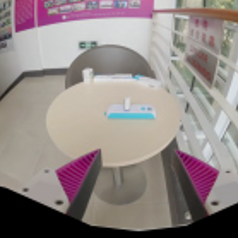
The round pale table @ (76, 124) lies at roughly 0.6m from the camera.
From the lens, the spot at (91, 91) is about 0.8m away.
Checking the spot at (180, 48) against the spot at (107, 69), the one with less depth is the spot at (107, 69).
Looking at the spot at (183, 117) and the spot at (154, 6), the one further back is the spot at (154, 6).
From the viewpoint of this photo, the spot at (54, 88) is 2.5m away.
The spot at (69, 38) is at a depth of 2.4m.
